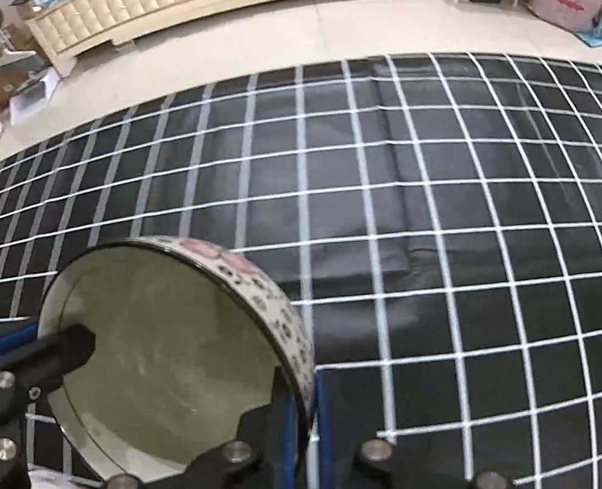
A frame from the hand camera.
- If I'm looking through this camera, how far away is the surface at [316, 132]?
- 0.337 metres
- Would the surface at [143, 168] be more than 0.2 metres from the camera in this shot?
- yes
- Between the surface at [316, 132] and the surface at [64, 149], how far is it?
- 0.322 metres
- For this image, is the surface at [275, 319] less than 0.2 metres away from the camera?
- yes
- Is the surface at [101, 104] less than 0.59 metres out from the lens?
- no
- Which is the more distant of the surface at [455, 197] and the surface at [55, 246]?
- the surface at [55, 246]
- How far away from the viewer does the surface at [64, 149] sit?
- 0.401 metres
